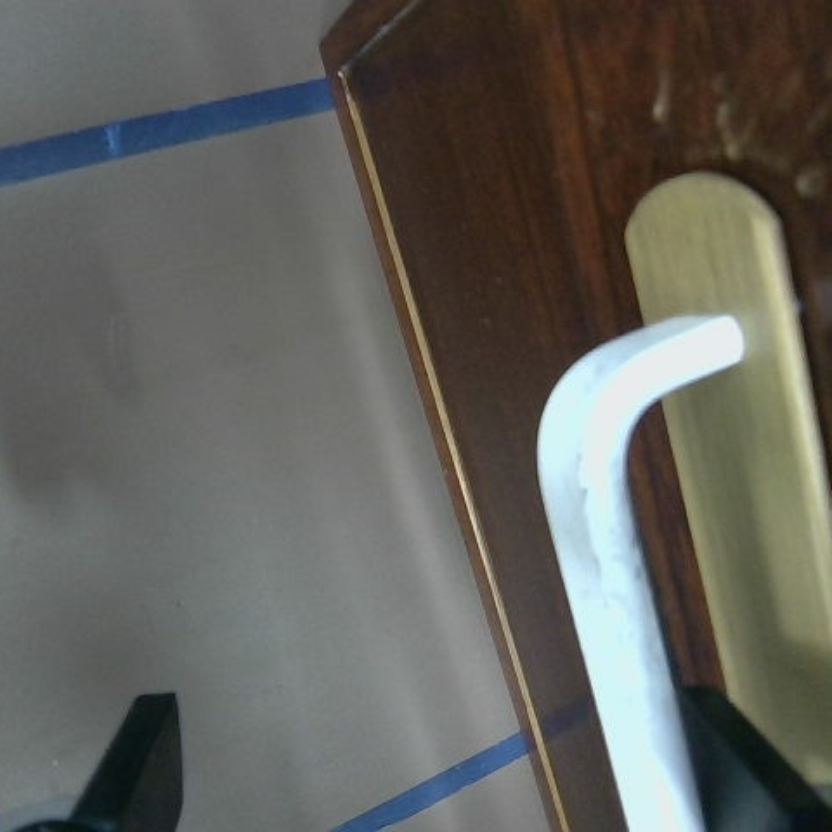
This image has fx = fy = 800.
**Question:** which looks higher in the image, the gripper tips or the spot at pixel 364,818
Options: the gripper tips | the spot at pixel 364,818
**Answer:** the gripper tips

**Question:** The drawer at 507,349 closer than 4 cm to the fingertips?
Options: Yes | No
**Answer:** No

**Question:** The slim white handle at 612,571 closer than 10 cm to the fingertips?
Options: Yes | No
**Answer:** Yes

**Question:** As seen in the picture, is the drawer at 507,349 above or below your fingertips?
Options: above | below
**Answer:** above

